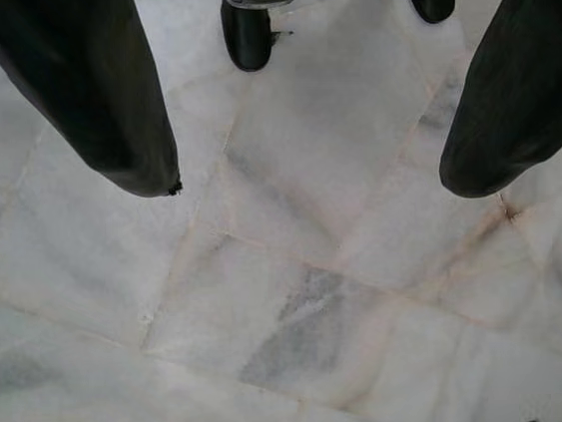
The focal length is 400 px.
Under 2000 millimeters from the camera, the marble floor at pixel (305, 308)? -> yes
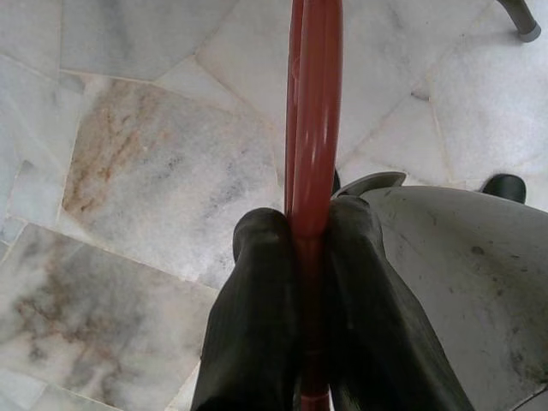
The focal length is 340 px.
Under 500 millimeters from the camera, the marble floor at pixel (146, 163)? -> no
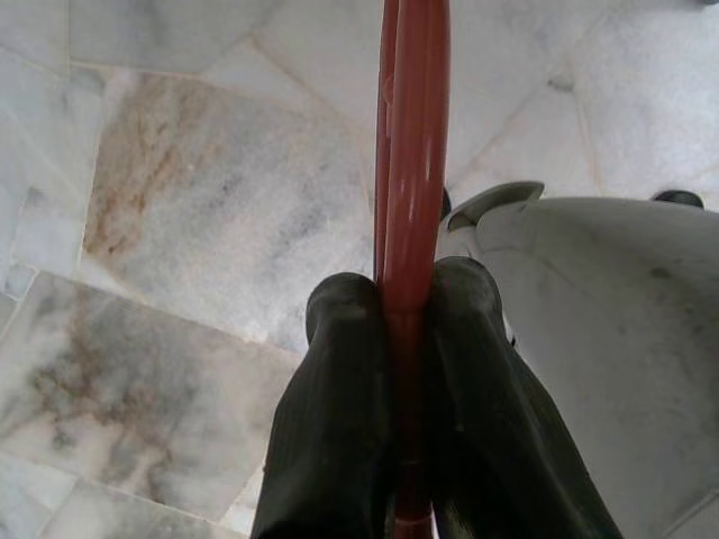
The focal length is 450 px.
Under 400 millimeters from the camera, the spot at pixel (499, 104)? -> no
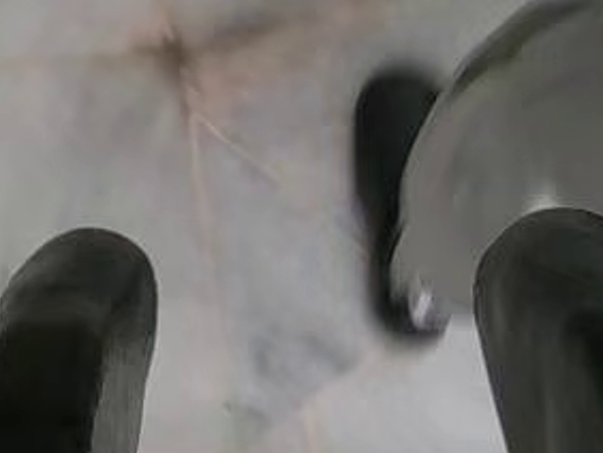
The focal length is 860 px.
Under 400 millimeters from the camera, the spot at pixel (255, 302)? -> no
